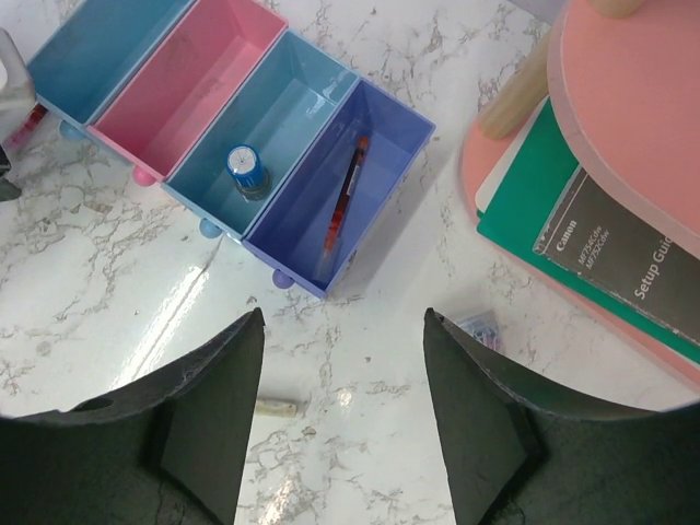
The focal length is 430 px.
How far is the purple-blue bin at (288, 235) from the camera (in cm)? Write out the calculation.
Actual span ≈ 18.6 cm
Edge pixels: (275, 280), (403, 105)
Apparent span = √((403 − 275)² + (280 − 105)²) = 217 px
Depth = focal length × actual span / apparent span = 430 × 18.6 / 217 = 36.9 cm
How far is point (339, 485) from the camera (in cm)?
37.4
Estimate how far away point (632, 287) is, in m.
0.365
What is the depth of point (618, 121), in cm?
21.9
